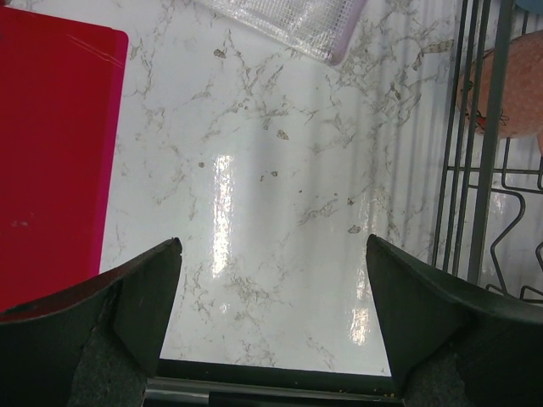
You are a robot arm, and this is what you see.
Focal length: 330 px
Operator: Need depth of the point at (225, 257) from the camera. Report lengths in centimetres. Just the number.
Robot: 29.9
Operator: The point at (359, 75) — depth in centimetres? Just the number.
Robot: 27.7
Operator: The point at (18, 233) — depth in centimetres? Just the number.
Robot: 29.7
